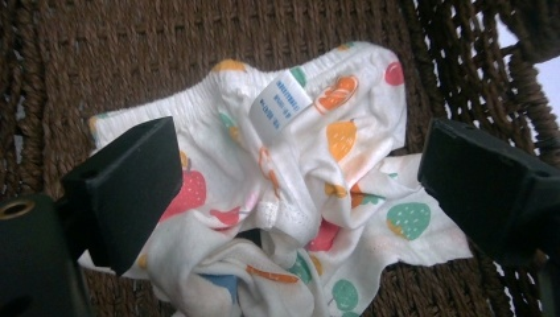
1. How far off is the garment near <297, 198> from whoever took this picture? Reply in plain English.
The estimated depth of the garment near <297, 198> from the camera is 12.0 centimeters.
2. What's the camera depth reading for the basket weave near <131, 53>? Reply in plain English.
The z-distance from the camera to the basket weave near <131, 53> is 17.2 centimeters.
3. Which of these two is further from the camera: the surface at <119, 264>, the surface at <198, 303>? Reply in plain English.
For the surface at <119, 264> versus the surface at <198, 303>, the deeper object is the surface at <198, 303>.
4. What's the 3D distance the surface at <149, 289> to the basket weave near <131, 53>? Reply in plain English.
The direct distance between the surface at <149, 289> and the basket weave near <131, 53> works out to 13.6 centimeters.
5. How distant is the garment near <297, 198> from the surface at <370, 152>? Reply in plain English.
The direct distance between the surface at <370, 152> and the garment near <297, 198> works out to 6.2 centimeters.
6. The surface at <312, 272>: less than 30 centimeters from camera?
Yes
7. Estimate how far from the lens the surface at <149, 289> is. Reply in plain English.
The range from the camera to the surface at <149, 289> is 14.6 centimeters.
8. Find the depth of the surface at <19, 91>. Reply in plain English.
The surface at <19, 91> has a depth from the camera of 15.3 centimeters.
